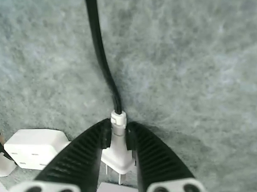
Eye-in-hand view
Query: camera to the plug at (117, 158) longer than camera to the white socket block at (34, 147)?
Result: no
Query: The point at (148, 121) — depth?
Result: 102 mm
Query: The point at (128, 94) to the white socket block at (34, 147), how far?
Result: 87 mm
Query: The point at (164, 183) — depth?
Result: 74 mm
